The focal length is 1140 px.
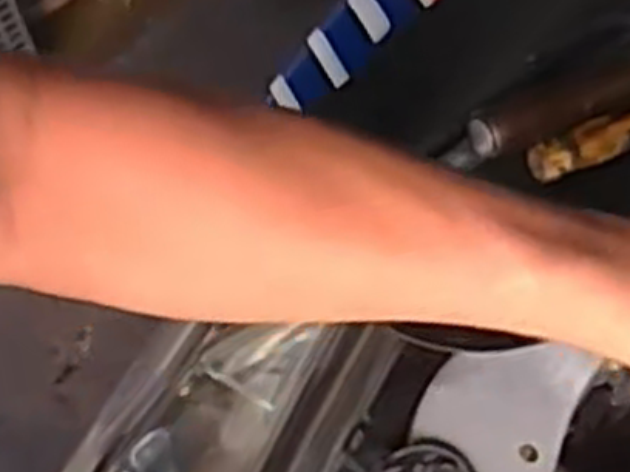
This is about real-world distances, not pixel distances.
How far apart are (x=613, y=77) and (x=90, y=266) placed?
37.7 cm

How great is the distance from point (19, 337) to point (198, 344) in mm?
1019

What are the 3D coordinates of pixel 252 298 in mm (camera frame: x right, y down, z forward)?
(-23, 23, 414)

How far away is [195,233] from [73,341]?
1.36 metres

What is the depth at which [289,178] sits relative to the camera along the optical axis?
0.39 m

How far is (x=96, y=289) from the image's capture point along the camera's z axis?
0.40 meters

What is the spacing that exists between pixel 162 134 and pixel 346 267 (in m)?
0.08

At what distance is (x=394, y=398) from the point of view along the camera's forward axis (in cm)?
57.7

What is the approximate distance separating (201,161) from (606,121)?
0.34m

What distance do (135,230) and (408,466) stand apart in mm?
217

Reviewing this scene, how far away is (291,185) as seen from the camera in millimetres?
385

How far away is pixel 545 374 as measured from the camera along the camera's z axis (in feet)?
1.87

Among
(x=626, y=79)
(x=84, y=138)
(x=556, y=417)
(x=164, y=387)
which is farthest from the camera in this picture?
(x=164, y=387)

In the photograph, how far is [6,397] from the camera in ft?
5.43

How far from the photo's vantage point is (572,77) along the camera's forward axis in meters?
0.66

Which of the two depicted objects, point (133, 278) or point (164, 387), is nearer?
point (133, 278)

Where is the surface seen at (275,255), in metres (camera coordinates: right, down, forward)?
(-0.014, 0.007, 0.394)

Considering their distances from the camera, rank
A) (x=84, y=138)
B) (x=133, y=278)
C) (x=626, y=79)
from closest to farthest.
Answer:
(x=84, y=138), (x=133, y=278), (x=626, y=79)

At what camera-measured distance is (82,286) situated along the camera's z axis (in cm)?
39.8

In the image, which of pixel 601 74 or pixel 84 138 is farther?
pixel 601 74

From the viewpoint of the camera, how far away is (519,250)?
40.7 cm

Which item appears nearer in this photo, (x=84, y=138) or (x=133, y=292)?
(x=84, y=138)

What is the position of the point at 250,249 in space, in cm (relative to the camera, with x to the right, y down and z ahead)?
(-2.2, 0.5, 39.0)
